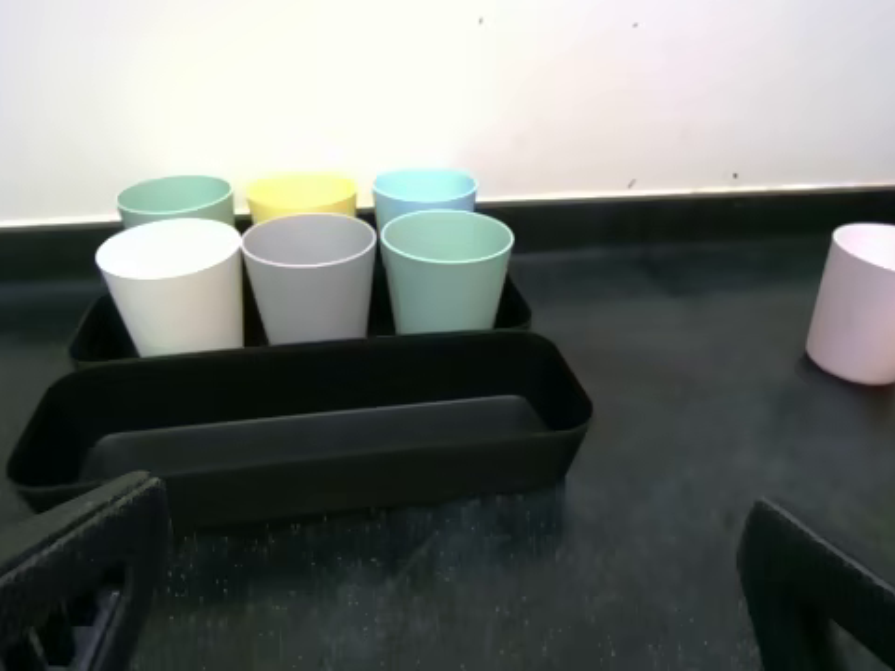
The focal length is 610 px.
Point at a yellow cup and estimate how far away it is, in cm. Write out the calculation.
Position in the image: (301, 192)
Edges: (249, 200), (355, 192)
Span in the image = √((355 − 249)² + (200 − 192)²) = 106 px
Physical span ≈ 8.1 cm
Distance = focal length × physical span ÷ span in the image = 610 × 8.1 ÷ 106 = 46.6 cm
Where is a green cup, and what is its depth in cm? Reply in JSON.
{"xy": [446, 245], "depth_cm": 40.5}
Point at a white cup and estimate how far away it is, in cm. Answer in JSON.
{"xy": [168, 258], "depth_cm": 36.7}
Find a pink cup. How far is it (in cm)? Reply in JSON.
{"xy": [894, 295], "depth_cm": 36.1}
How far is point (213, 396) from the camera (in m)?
0.341
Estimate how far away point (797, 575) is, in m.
0.082
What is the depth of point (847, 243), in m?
0.411
